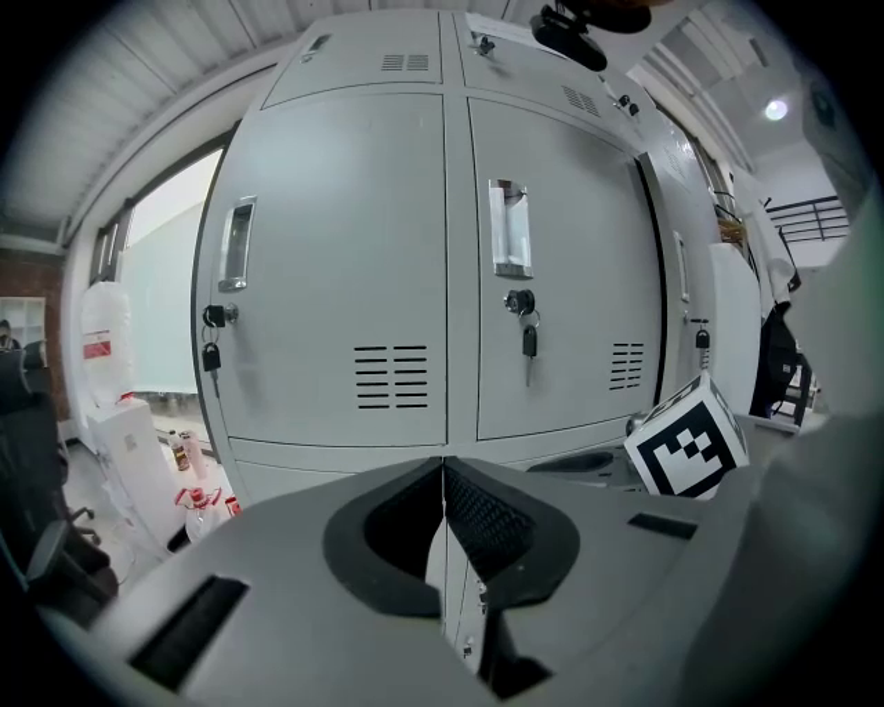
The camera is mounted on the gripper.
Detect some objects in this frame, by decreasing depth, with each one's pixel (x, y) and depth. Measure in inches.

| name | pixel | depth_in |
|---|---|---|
| gray metal locker | [582, 202] | 7.4 |
| gray metal locker | [330, 257] | 6.7 |
| silver key | [529, 344] | 6.5 |

